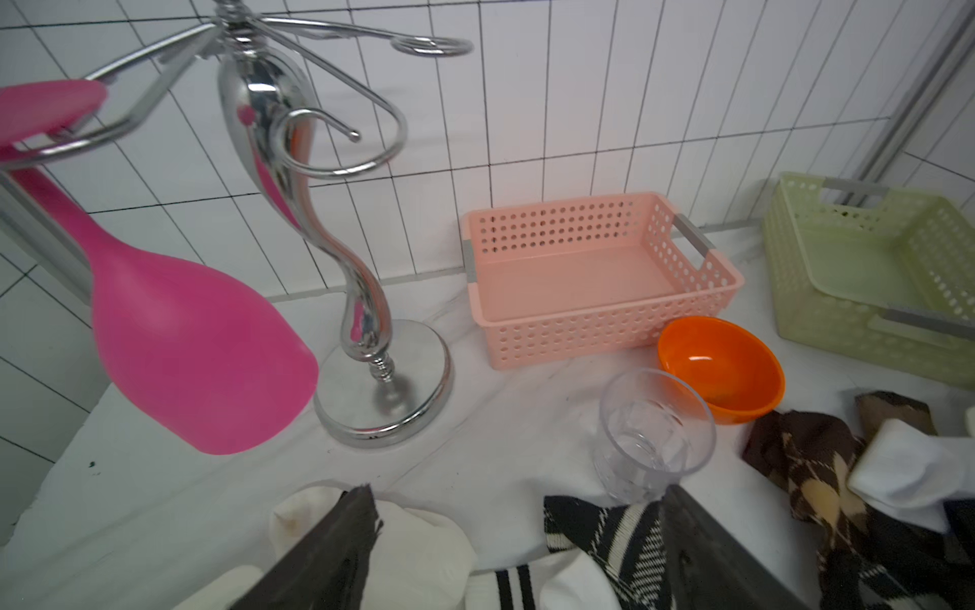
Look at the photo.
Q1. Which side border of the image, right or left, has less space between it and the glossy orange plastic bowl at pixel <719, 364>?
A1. right

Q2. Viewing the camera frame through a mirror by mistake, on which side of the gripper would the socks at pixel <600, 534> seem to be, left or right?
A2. left

